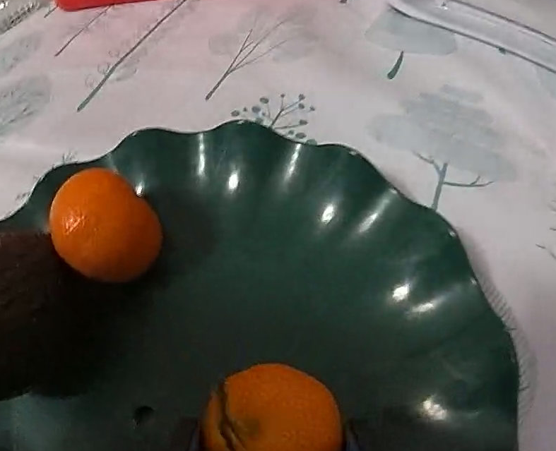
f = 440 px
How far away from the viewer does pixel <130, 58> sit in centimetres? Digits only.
28.1

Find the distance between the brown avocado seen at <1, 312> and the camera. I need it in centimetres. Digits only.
11.6

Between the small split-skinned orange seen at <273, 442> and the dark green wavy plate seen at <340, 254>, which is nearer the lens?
small split-skinned orange

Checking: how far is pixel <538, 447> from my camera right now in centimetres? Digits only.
11.8

